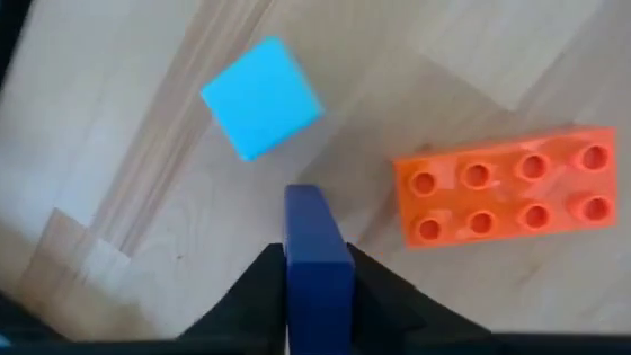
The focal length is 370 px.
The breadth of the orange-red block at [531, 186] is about 31mm.
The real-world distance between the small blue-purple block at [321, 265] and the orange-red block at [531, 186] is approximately 86mm.
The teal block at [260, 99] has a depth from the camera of 112mm.
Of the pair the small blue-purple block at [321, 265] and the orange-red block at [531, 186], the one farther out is the orange-red block.
